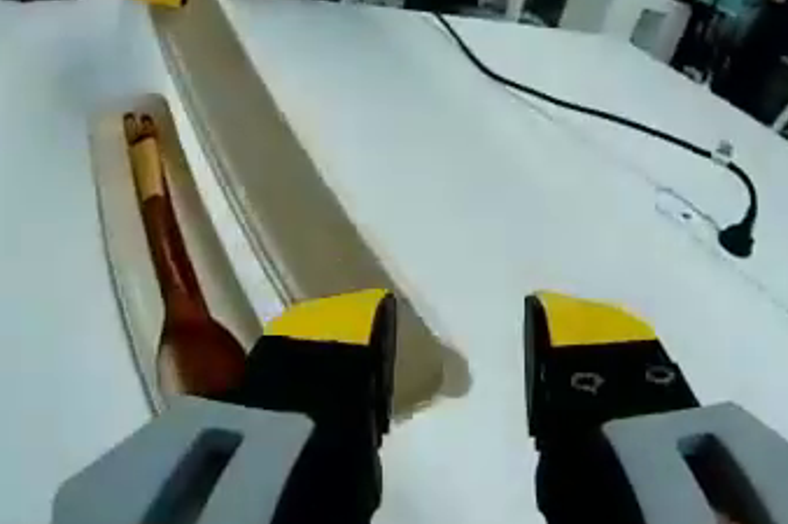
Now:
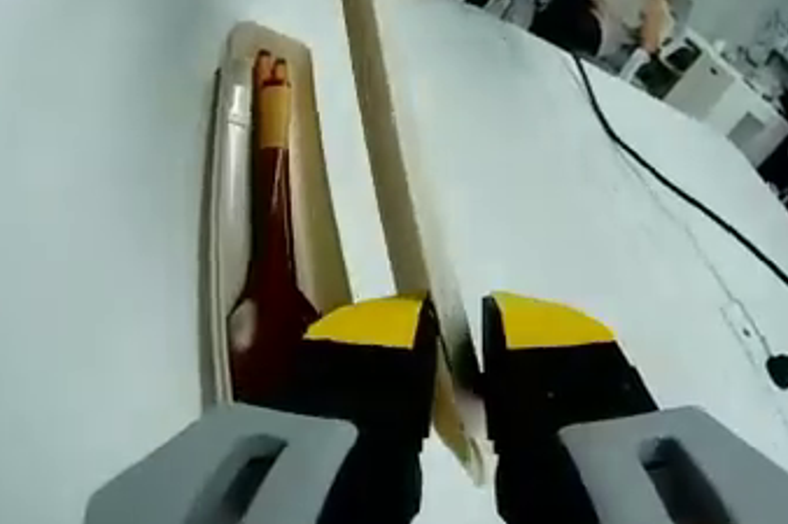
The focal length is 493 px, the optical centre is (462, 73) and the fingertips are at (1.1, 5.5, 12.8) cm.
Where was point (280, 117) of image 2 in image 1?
[154, 166]
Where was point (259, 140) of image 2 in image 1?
[142, 193]
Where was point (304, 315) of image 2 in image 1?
[226, 336]
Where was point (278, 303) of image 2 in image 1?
[196, 332]
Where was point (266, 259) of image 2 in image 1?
[176, 295]
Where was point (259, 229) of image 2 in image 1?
[163, 270]
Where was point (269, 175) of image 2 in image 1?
[158, 221]
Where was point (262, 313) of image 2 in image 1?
[182, 344]
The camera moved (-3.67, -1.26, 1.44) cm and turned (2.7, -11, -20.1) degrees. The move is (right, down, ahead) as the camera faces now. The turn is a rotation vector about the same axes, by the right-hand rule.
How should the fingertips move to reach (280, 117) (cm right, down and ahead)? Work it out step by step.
In image 1: (154, 166)
Lens distortion: too large to triangulate
Estimated depth ≈ 22.5 cm
Right of the camera ≈ -8.7 cm
Down from the camera ≈ 2.1 cm
Offset = (right, down, depth) - fingertips = (-8.7, 2.1, 22.5) - (1.1, 5.5, 12.8) = (-9.8, -3.4, 9.7) cm
Between the fingers? no
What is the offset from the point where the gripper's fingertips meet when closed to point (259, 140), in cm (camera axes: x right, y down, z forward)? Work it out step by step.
In image 1: (142, 193)
Lens distortion: too large to triangulate
Estimated depth ≈ 21.5 cm
Right of the camera ≈ -9.4 cm
Down from the camera ≈ 3.1 cm
Offset = (right, down, depth) - fingertips = (-9.4, 3.1, 21.5) - (1.1, 5.5, 12.8) = (-10.5, -2.4, 8.7) cm
Between the fingers? no
